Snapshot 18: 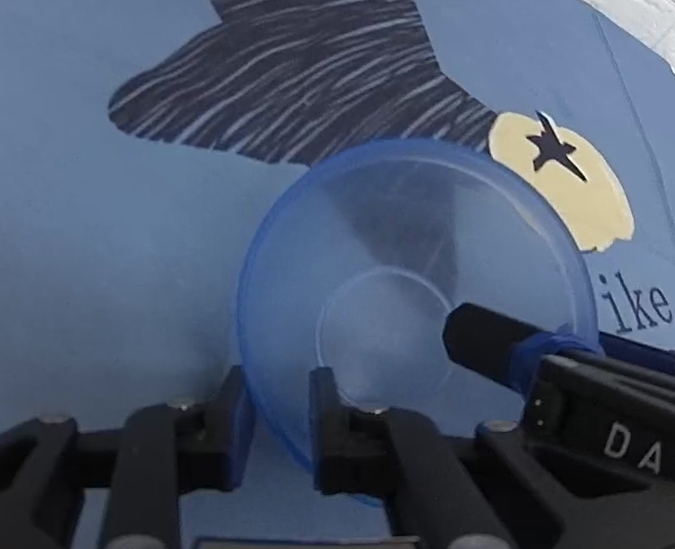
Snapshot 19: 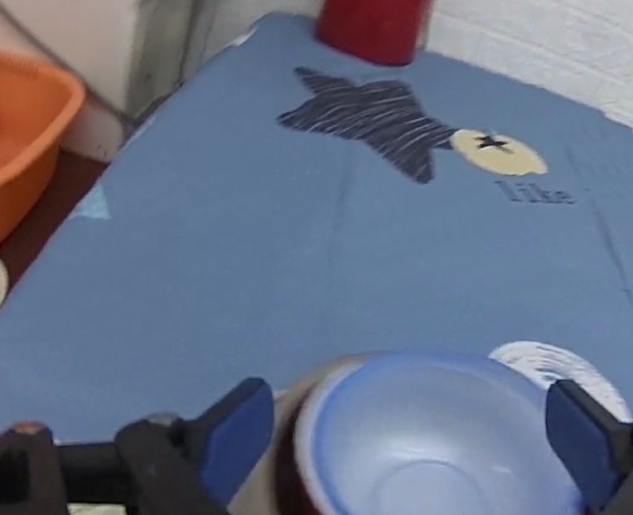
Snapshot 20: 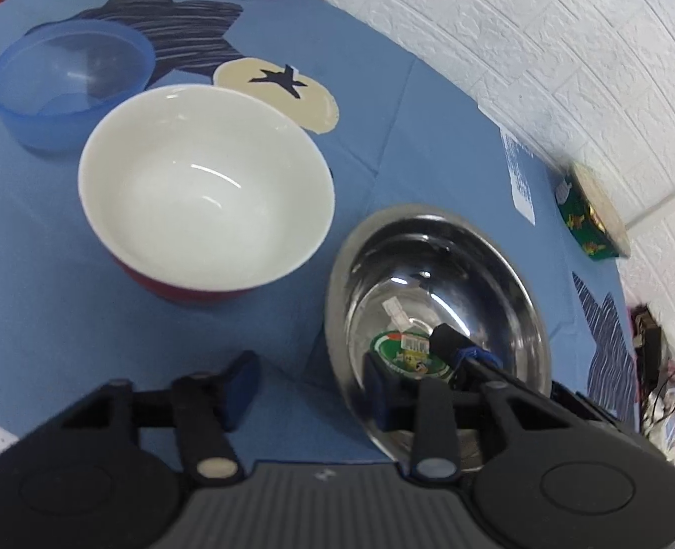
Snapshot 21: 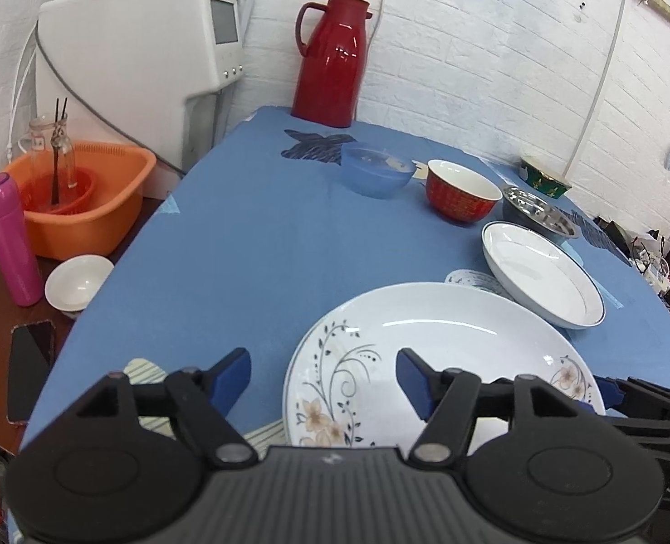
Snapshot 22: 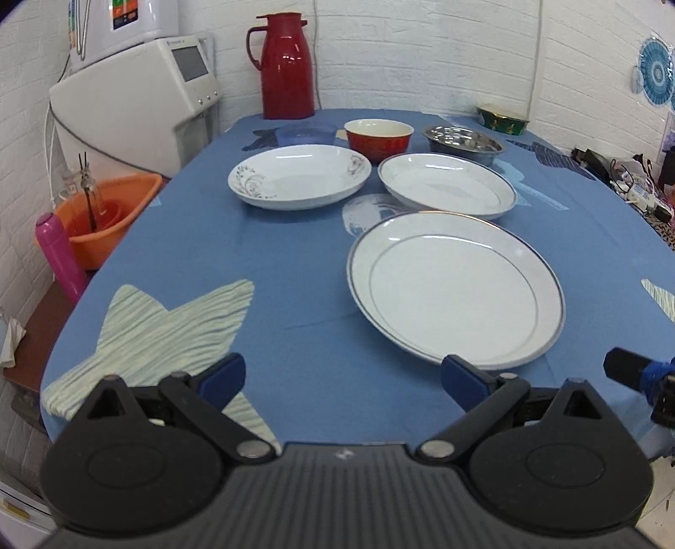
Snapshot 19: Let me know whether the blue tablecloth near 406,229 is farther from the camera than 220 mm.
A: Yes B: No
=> A: Yes
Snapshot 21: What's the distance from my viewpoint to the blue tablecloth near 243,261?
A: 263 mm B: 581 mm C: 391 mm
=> A: 263 mm
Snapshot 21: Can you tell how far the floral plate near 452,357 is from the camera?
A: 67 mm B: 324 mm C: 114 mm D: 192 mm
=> D: 192 mm
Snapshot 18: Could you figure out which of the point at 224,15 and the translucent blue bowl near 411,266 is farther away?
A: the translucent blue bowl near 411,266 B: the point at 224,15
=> B: the point at 224,15
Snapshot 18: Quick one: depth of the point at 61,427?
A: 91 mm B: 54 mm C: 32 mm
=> A: 91 mm
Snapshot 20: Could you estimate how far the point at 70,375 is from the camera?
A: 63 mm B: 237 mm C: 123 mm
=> C: 123 mm
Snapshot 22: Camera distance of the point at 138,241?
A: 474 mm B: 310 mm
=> B: 310 mm
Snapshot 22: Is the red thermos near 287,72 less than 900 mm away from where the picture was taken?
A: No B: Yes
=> B: Yes
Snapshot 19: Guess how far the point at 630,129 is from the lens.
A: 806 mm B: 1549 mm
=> A: 806 mm
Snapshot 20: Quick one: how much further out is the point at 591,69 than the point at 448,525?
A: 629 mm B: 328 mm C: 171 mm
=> B: 328 mm
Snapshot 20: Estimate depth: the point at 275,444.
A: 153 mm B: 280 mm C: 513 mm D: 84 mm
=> A: 153 mm
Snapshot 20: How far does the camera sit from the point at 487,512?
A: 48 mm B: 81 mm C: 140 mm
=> A: 48 mm
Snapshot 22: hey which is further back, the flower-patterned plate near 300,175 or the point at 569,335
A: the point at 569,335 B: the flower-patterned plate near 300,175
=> B: the flower-patterned plate near 300,175
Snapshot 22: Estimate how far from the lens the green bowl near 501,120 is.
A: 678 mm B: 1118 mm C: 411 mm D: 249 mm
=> A: 678 mm
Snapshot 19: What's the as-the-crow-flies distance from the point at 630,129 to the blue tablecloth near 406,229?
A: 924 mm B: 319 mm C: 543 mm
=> C: 543 mm
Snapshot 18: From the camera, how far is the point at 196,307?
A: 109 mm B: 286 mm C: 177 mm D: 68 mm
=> C: 177 mm
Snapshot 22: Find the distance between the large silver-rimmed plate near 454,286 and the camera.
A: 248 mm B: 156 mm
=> A: 248 mm
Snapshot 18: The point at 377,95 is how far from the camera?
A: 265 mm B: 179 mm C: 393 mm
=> A: 265 mm
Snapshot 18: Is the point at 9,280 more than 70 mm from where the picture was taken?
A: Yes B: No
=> A: Yes
